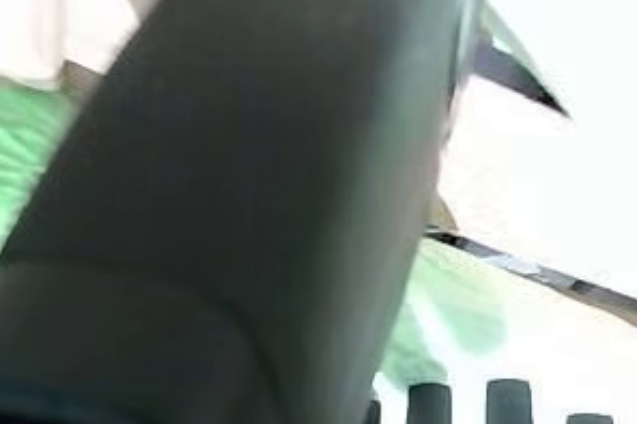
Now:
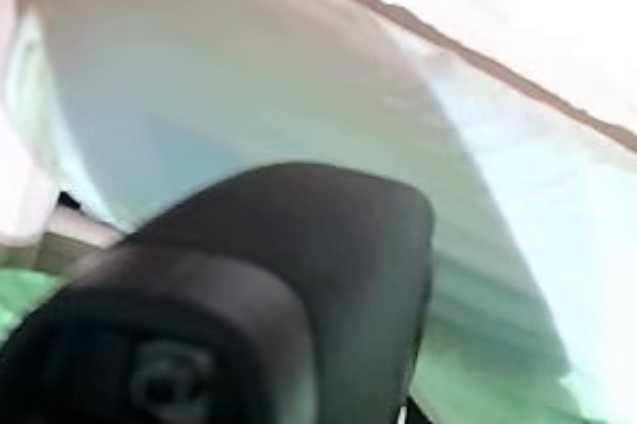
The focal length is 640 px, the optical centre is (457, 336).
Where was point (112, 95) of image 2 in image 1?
out of view
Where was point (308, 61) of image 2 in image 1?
out of view
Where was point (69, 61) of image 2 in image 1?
out of view
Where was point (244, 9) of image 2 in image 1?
out of view
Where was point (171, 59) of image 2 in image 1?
out of view
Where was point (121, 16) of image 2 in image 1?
out of view
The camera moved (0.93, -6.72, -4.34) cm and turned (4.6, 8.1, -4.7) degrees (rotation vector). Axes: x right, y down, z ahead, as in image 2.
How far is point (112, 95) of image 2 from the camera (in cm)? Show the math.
Same point in image 1: out of view, so can't triangulate
Depth by eye ≈ 12.7 cm
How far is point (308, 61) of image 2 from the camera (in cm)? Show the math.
Same point in image 1: out of view, so can't triangulate
Depth by eye ≈ 13.3 cm
